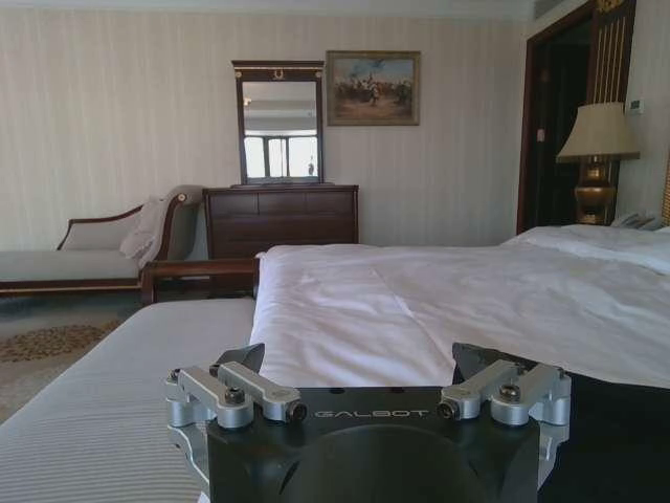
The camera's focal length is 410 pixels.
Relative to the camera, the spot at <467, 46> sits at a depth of 12 feet.
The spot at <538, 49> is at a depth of 11 feet.
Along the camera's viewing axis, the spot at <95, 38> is 11 feet out.
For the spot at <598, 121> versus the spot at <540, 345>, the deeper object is the spot at <598, 121>.
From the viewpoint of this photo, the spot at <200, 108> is 11 feet away.
